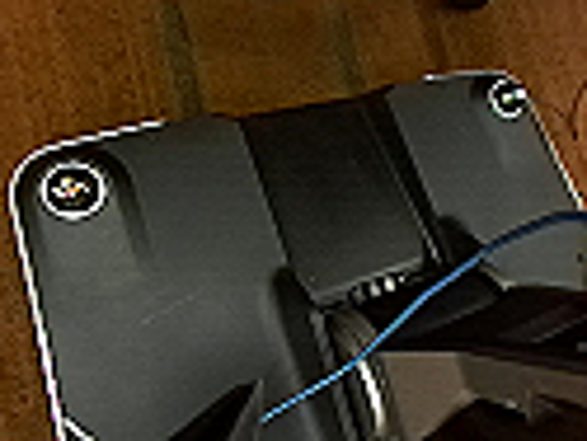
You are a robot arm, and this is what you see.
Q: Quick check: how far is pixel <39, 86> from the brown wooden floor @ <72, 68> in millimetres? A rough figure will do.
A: 56
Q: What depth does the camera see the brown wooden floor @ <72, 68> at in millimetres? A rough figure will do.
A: 696
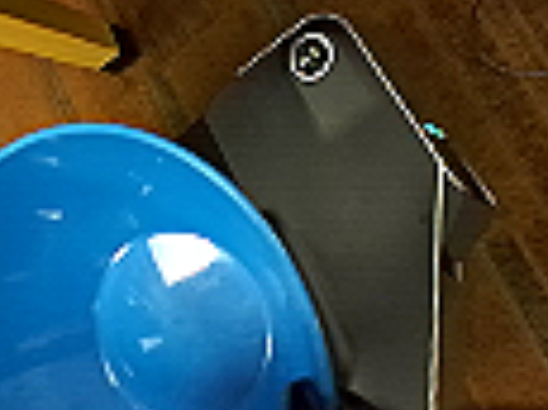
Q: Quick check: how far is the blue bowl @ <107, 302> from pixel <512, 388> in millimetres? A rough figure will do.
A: 789
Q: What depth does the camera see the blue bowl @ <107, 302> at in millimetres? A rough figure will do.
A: 195
